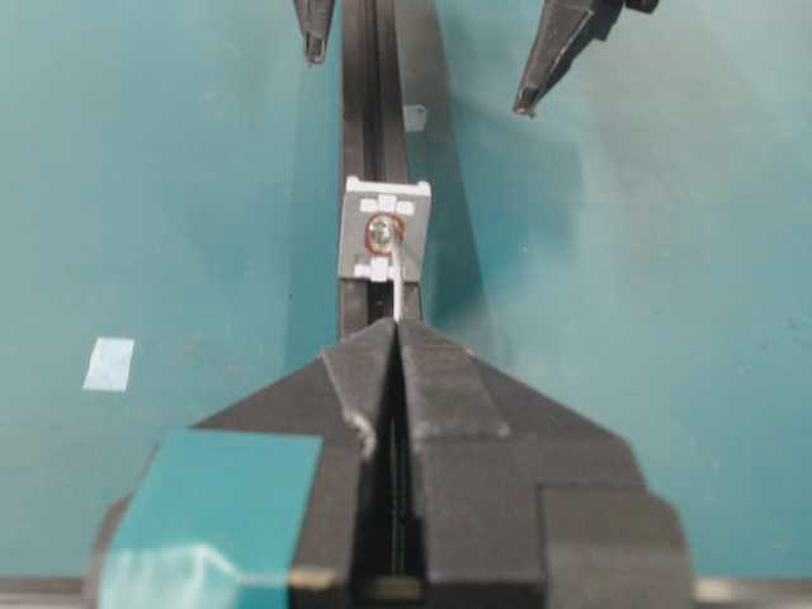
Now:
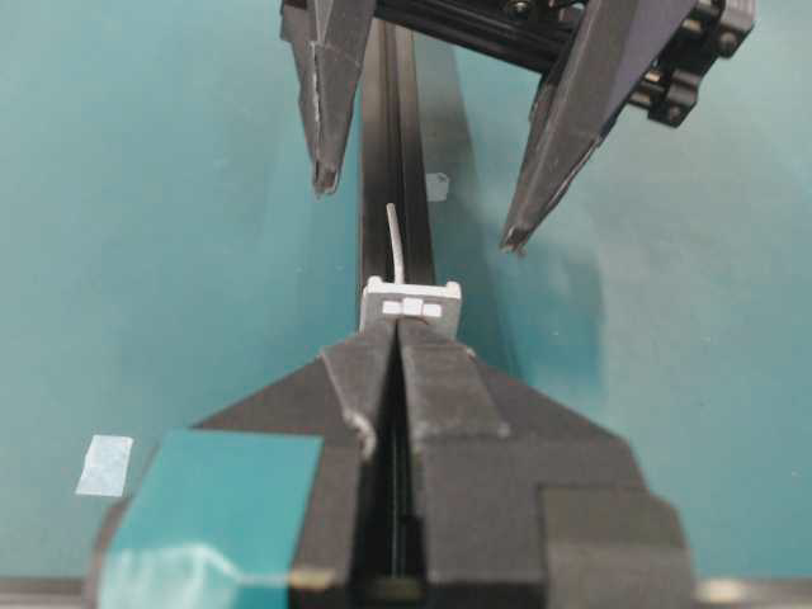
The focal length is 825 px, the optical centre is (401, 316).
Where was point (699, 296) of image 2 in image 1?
[661, 216]
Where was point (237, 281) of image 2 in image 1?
[227, 204]
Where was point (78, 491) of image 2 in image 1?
[85, 386]
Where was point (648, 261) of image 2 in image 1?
[614, 186]
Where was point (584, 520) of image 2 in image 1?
on the gripper
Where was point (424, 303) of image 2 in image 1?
[397, 201]
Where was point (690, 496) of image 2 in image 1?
[647, 389]
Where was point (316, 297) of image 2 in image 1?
[301, 218]
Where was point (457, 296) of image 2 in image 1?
[427, 194]
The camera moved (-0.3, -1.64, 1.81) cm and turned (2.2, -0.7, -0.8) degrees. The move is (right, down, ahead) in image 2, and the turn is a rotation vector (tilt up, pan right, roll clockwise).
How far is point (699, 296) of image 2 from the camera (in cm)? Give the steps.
Same point in image 1: (661, 216)
Lens distortion: small
Without the rotation = (661, 216) rotated by (-2.2, 0.7, 0.8) degrees = (672, 251)
Parallax in y = 251 − 296 = -45 px
Pixels from centre = 251 − 316 = -65 px
Depth = (focal length × move down − pixels from centre × move ahead) ÷ parallax = (825 × (-1.64) − (-65) × 1.81) ÷ (-45) = (-1353 − (-117.65)) ÷ (-45) = -1235.35 ÷ (-45) = 27.5 cm
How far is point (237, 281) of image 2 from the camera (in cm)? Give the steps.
Same point in image 1: (227, 204)
Lens distortion: small
Without the rotation = (227, 204) rotated by (-2.2, 0.7, 0.8) degrees = (240, 234)
Parallax in y = 234 − 281 = -47 px
Pixels from centre = 234 − 316 = -82 px
Depth = (focal length × move down − pixels from centre × move ahead) ÷ parallax = (825 × (-1.64) − (-82) × 1.81) ÷ (-47) = (-1353 − (-148.42)) ÷ (-47) = -1204.58 ÷ (-47) = 25.6 cm
